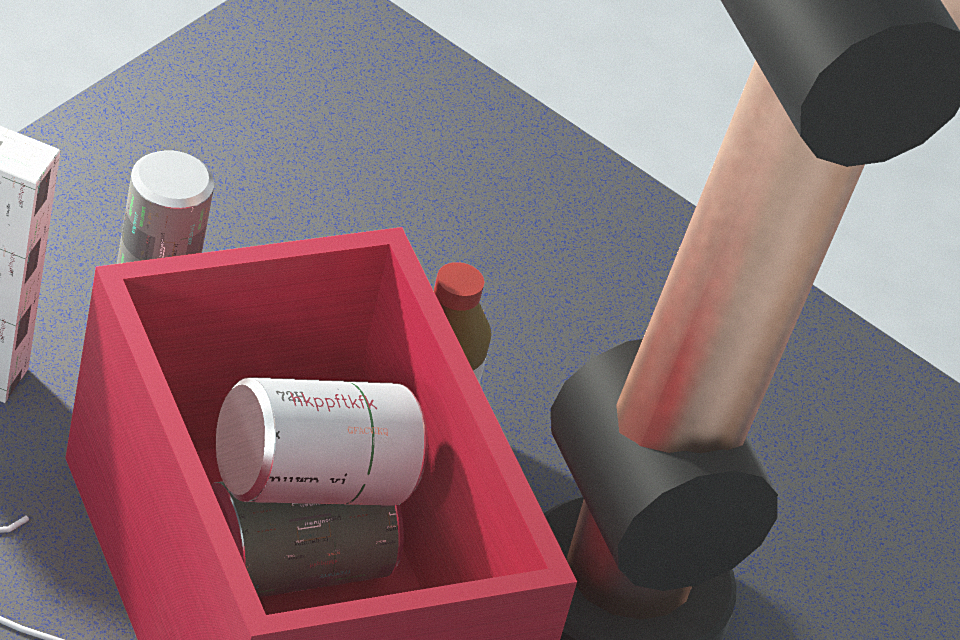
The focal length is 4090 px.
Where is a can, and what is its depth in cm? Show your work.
Location: (321, 442)
Edges: (216, 438), (427, 446)
Apparent span = √((427 − 216)² + (446 − 438)²) = 211 px
Real span ≈ 12.7 cm
Depth = focal length × real span ÷ apparent span = 4090 × 12.7 ÷ 211 = 246.2 cm
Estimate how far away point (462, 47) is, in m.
4.306
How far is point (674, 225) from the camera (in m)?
2.854
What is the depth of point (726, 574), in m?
2.576
